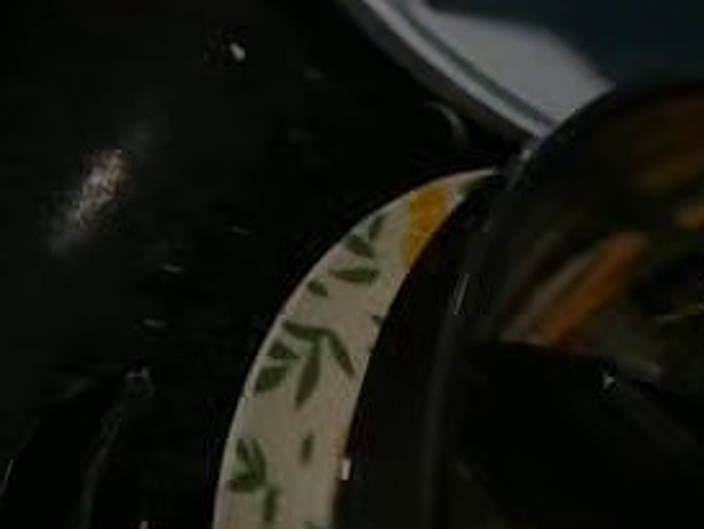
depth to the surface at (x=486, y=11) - 22.4 centimeters
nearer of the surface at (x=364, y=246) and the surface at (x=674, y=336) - the surface at (x=674, y=336)
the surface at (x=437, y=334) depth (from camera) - 10.5 centimeters
